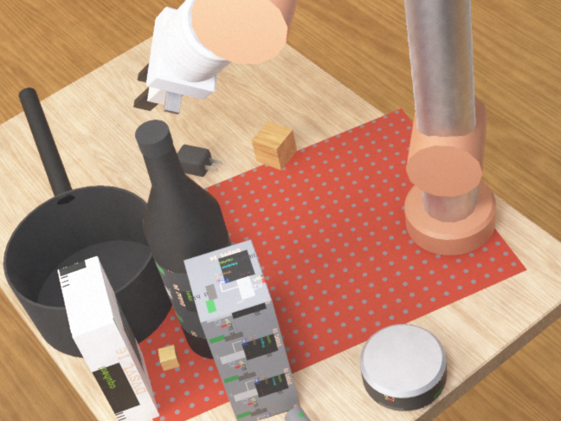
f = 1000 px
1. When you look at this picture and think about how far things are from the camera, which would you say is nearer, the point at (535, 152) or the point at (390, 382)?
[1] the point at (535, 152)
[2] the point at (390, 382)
2
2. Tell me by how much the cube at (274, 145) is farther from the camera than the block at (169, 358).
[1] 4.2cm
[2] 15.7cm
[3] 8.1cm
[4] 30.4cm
2
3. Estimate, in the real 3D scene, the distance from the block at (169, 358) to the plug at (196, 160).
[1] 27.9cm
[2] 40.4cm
1
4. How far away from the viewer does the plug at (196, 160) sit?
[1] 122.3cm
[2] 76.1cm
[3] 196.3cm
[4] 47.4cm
1
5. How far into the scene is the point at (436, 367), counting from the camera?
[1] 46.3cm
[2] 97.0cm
2
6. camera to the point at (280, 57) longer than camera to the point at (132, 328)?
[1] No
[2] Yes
2
